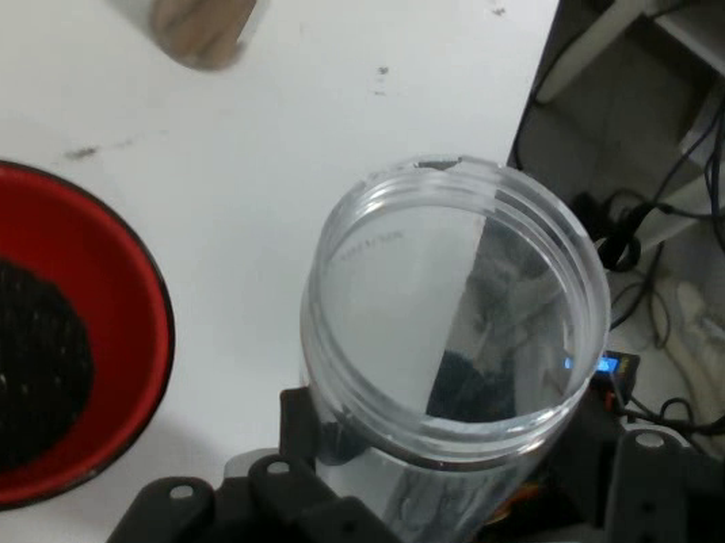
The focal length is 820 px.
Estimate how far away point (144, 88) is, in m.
0.48
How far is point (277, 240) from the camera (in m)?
0.48
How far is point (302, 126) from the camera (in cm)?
51.4
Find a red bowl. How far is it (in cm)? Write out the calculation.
Position in the image: (142, 291)
Edge pixels: (19, 165), (19, 505)
Size in the image = 505 - 165 = 340 px
Real size: about 14.9 cm
Depth = focal length * real size / size in the image = 820 * 14.9 / 340 = 35.9 cm
